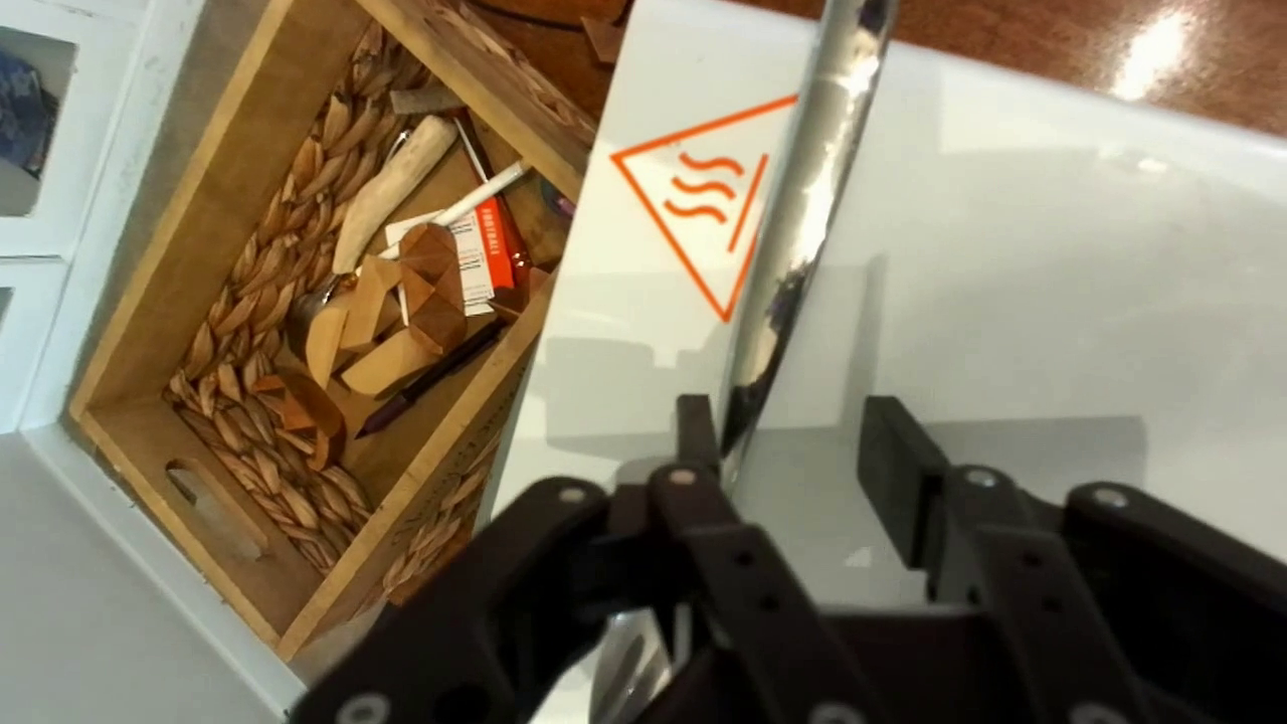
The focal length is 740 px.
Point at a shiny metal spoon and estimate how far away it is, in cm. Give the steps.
Location: (805, 200)
Opposite edges: (766, 217), (826, 234)
Apparent size = sqrt((826 - 766)^2 + (234 - 217)^2) = 62 px
Physical size: about 1.4 cm
Depth = focal length * physical size / apparent size = 740 * 1.4 / 62 = 16.7 cm
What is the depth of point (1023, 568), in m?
0.10
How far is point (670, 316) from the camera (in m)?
0.19
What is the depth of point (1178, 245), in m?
0.15
